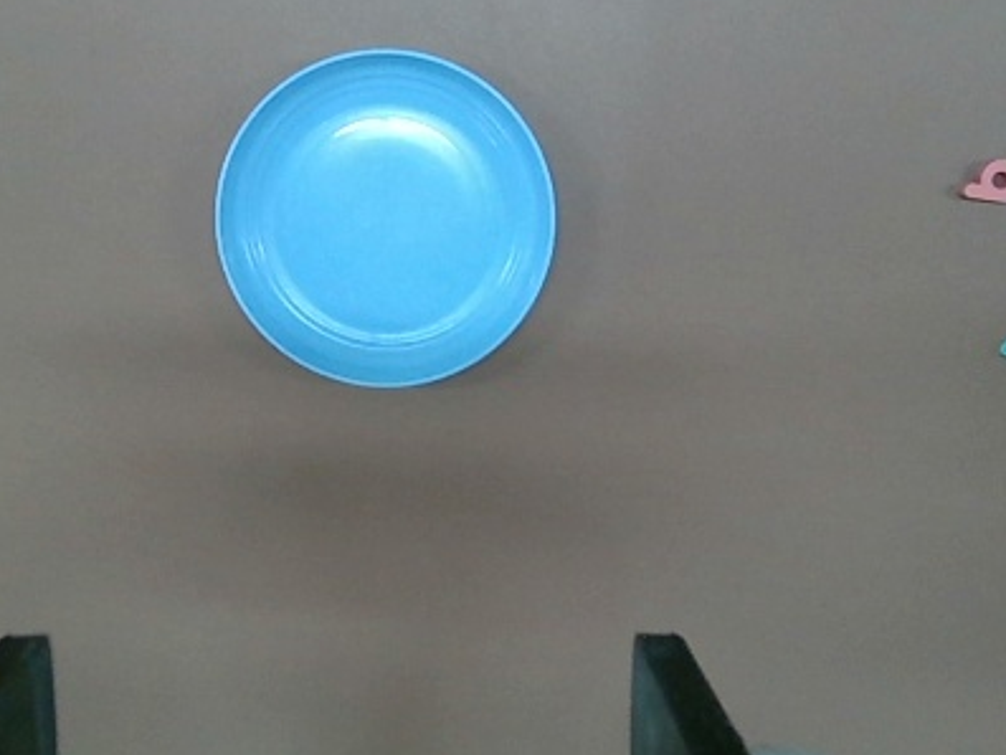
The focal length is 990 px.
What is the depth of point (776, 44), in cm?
57.3
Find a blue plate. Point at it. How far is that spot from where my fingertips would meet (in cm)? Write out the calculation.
Where the fingertips would meet: pixel (346, 656), depth: about 16.4 cm
Blue plate: pixel (386, 254), depth: about 59.2 cm
Ahead = object depth - fingertip depth = 59.2 - 16.4 = 42.8 cm
Right of the fingertips: about -0.3 cm
Down from the fingertips: about -8.0 cm
Straight-line distance = sqrt(ahead^2 + right^2 + down^2) = sqrt(42.8^2 + (-0.3)^2 + (-8.0)^2) = 43.5 cm
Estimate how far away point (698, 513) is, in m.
0.623
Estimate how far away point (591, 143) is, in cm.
58.6
